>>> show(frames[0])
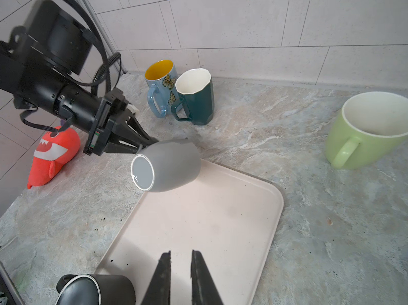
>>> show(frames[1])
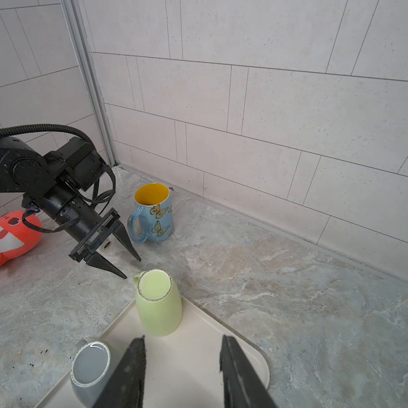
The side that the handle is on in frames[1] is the left.
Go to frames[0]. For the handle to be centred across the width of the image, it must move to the left.
